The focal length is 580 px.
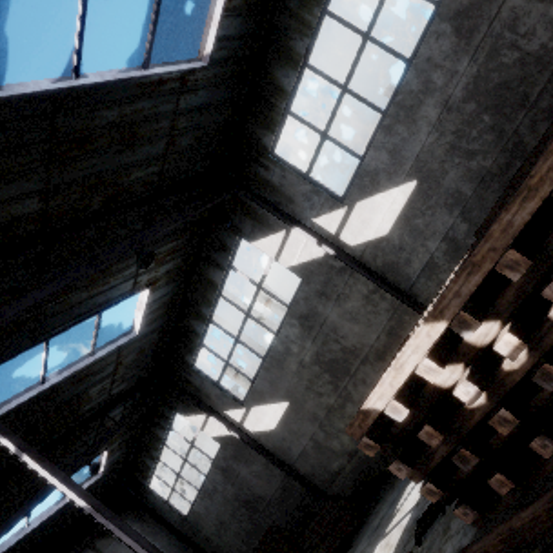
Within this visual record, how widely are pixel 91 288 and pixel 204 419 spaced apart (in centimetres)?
780

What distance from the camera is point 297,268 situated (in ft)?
47.8

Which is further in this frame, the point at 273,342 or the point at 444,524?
the point at 273,342

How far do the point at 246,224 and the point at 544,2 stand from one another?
8108 millimetres

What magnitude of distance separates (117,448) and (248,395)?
6.44 metres

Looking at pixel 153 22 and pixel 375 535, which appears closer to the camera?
pixel 153 22

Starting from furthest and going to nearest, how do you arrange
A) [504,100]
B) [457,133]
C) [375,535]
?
[375,535], [457,133], [504,100]

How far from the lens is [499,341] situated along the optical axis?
5358 millimetres

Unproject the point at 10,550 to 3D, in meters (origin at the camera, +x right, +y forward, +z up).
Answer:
(-8.56, 19.34, -8.93)

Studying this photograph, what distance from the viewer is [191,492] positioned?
44.0 metres

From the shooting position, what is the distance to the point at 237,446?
1924 centimetres

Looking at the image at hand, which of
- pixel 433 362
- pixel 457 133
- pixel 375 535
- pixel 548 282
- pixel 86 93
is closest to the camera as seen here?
pixel 548 282

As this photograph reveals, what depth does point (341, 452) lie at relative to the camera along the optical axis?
55.0ft

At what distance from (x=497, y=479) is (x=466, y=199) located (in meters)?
6.77

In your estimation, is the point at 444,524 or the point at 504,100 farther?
the point at 504,100

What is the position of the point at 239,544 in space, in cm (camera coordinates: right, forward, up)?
(-134, 2202, -1027)

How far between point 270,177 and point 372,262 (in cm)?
312

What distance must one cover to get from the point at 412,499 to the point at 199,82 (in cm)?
939

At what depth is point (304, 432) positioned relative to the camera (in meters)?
17.2

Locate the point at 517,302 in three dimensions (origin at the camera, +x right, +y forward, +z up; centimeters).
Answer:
(232, 538, -26)

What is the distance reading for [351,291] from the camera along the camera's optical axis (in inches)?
552

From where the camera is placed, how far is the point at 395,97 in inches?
449

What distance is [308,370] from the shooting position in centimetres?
1596
